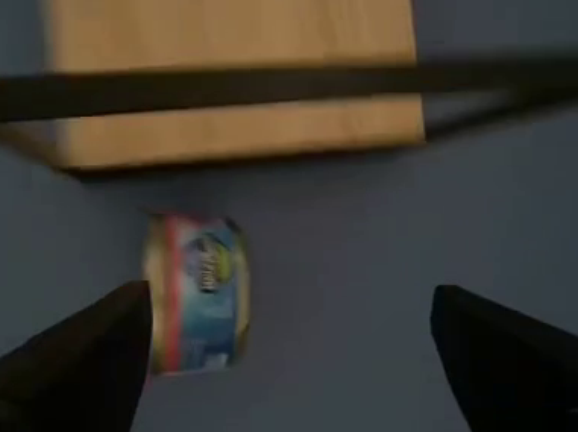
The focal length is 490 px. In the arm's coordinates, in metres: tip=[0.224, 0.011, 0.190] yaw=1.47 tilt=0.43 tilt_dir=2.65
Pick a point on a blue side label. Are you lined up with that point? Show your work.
Blue side label: pixel (201, 294)
Where the gripper would land: (232, 278)
Gap right in the picture ≈ -0.014 m
Gap up in the picture ≈ -0.006 m
Picture right, in the arm's axes = (cos(yaw), sin(yaw)) = (cos(1.47), sin(1.47)) = (0.101, 0.995)
Picture up, in the arm's axes = (-sin(yaw), cos(yaw)) = (-0.995, 0.101)
Move = gap right × picture right + gap up × picture up = -0.014 × (0.101, 0.995) + (-0.006) × (-0.995, 0.101) = (0.005, -0.015) m
Target = tip + move = (0.224, 0.011) + (0.005, -0.015) = (0.229, -0.004) m
Distance to move = √(0.005² + (-0.015)²) = 0.016 m
Lined up (within 0.02 m)? 0.016 < 0.02, so yes
